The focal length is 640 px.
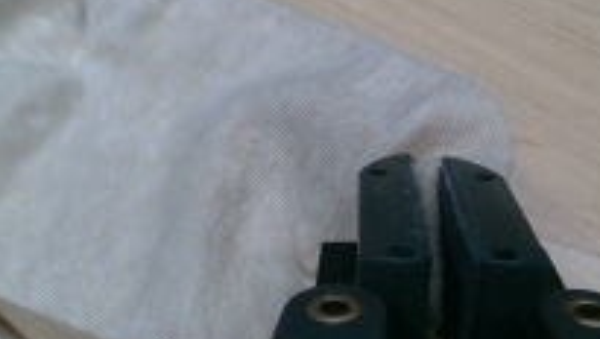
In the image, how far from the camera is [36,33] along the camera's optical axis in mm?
151

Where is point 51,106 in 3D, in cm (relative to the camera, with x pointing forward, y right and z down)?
(13.8, -5.1, -1.3)

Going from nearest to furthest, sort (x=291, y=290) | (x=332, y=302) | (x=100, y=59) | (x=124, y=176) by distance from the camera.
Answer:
(x=332, y=302)
(x=291, y=290)
(x=124, y=176)
(x=100, y=59)

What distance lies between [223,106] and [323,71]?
20 millimetres

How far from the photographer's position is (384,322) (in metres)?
0.067

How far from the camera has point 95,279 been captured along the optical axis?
0.111 metres

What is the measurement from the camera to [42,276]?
0.114 m

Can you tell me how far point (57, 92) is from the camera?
0.460 feet

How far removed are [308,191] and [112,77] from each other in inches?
2.45

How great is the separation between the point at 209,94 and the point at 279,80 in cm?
1.8

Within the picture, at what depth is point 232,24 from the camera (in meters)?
0.143

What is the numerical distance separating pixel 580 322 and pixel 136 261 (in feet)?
0.240

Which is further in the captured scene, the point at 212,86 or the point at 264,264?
the point at 212,86

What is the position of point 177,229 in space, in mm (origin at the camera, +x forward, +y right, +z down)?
(109, -20, 10)

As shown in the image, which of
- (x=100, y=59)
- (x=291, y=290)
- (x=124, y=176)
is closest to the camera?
(x=291, y=290)

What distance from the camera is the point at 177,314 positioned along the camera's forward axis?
0.334 feet

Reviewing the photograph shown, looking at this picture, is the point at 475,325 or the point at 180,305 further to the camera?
the point at 180,305

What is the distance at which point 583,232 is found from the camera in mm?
135

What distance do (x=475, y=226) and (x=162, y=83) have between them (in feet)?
0.269

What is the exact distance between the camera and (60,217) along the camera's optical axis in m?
0.121

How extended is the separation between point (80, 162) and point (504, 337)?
0.295ft

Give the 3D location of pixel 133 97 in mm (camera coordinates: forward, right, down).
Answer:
(138, -34, -15)

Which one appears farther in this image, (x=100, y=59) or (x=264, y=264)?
(x=100, y=59)
